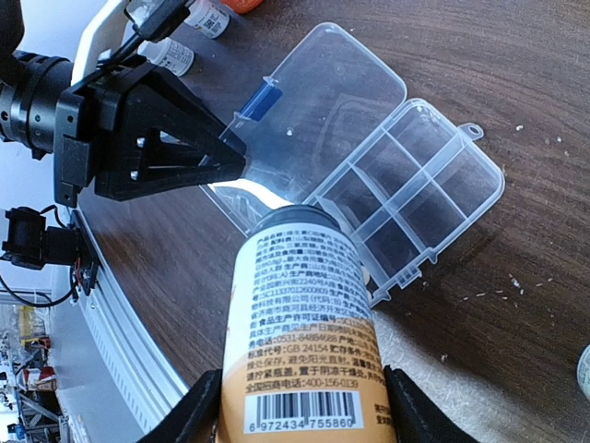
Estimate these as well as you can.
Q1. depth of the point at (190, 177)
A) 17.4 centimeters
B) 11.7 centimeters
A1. A

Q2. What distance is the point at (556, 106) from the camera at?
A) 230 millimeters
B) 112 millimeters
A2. B

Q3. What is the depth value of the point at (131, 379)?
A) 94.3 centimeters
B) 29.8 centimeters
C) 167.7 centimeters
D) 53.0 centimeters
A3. B

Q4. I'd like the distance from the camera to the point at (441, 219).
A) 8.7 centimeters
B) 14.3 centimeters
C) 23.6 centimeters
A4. B

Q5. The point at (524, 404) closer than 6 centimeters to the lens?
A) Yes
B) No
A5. B

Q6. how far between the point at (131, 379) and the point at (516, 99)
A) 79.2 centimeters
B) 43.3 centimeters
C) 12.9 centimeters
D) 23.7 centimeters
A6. B

